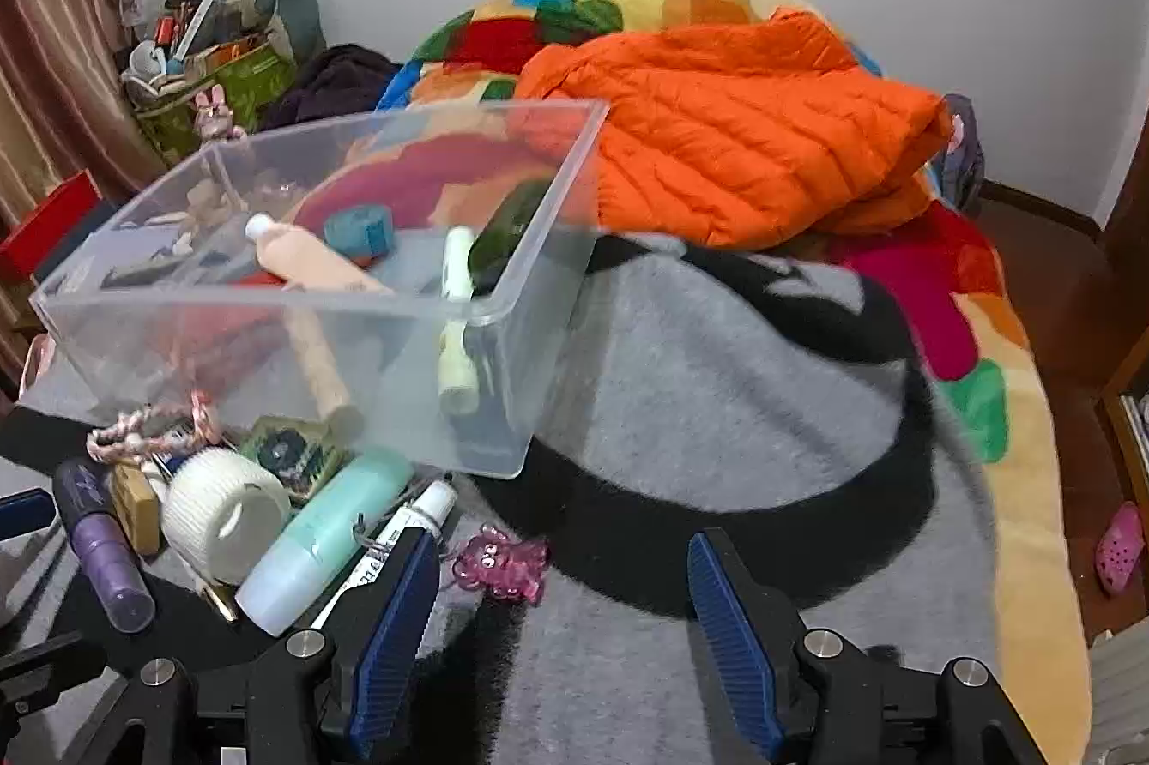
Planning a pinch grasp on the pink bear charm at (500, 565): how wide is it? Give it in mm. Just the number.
27

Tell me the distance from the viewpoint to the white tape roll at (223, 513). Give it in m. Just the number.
0.127

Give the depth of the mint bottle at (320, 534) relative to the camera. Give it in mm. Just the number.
144

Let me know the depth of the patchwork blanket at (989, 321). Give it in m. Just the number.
0.367

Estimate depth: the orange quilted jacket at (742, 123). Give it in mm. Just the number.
391

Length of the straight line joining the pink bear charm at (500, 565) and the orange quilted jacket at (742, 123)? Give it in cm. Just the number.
41.9

